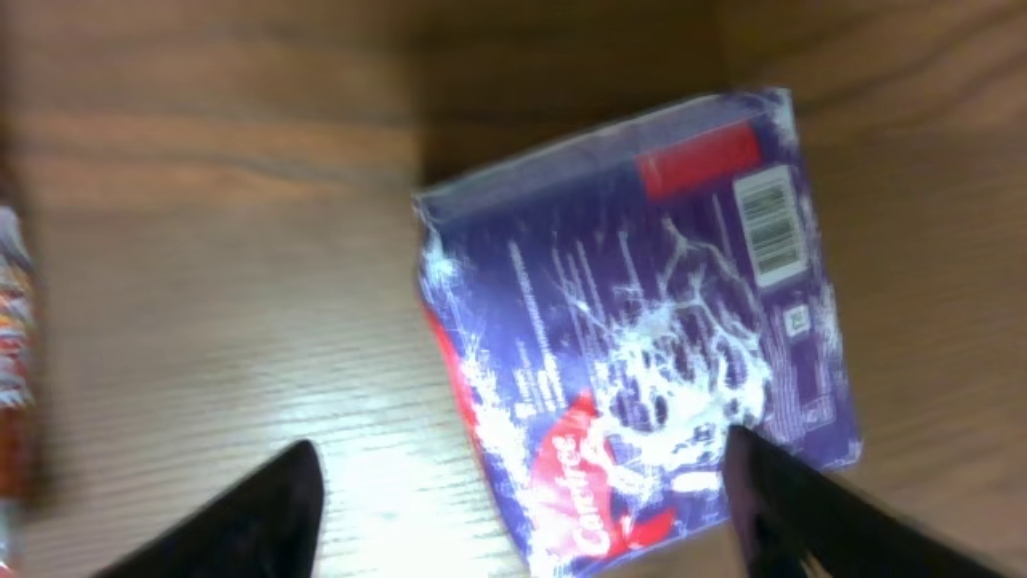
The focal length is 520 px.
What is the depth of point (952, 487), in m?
0.256
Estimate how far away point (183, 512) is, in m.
0.196
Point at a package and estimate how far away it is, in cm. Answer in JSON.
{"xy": [626, 288], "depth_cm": 14.7}
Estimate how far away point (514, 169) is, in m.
0.153
